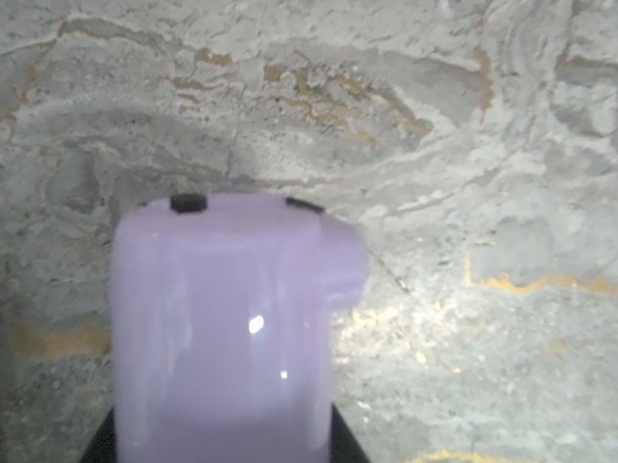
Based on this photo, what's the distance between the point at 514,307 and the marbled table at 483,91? 2.0 in.
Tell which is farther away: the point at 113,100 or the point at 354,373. The point at 354,373.
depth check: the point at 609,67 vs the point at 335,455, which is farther The point at 609,67.
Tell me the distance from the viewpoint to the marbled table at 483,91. 4.2 in.
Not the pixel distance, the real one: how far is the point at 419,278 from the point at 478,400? 1.3 in.
